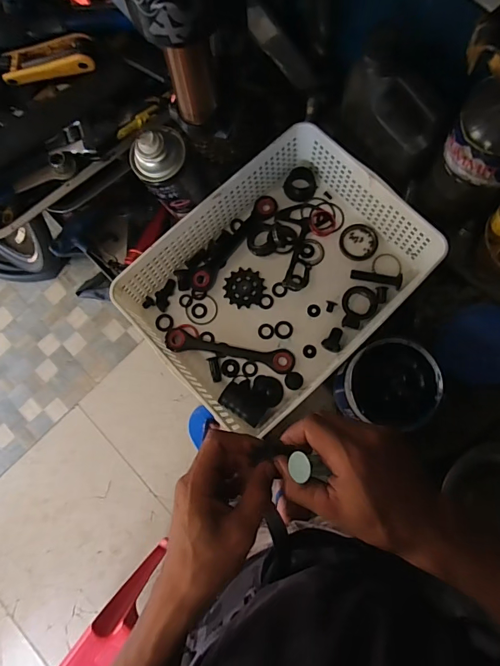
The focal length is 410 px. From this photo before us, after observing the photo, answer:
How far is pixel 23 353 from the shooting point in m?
1.50

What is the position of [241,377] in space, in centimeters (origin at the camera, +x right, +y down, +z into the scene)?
(-1.0, 5.7, 52.3)

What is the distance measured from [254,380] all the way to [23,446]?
1.27m

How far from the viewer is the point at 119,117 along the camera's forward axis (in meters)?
0.53

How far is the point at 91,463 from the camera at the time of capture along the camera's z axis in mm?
1386

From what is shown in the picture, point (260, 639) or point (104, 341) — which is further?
point (104, 341)

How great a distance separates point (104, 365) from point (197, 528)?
123.4 cm

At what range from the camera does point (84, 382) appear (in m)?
1.45

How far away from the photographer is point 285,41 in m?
0.55

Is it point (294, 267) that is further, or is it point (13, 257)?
point (13, 257)

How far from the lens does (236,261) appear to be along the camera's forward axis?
21.78 inches

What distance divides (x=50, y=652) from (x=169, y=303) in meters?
1.41

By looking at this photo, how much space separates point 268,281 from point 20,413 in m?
1.29

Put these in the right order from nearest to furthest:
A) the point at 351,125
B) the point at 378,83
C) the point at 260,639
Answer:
the point at 260,639
the point at 378,83
the point at 351,125

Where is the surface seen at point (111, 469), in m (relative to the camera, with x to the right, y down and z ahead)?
(-0.461, 0.453, 1.366)

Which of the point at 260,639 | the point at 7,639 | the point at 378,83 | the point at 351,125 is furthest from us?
the point at 7,639

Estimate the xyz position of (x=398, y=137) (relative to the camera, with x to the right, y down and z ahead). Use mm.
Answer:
(160, -211, 443)

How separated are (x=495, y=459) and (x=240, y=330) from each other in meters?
0.36

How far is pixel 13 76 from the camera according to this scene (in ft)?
1.76

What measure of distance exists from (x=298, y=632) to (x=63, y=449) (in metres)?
1.29

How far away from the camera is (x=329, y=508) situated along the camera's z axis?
0.32 meters

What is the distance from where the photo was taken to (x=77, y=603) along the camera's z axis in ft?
4.36

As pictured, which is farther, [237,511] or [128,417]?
[128,417]
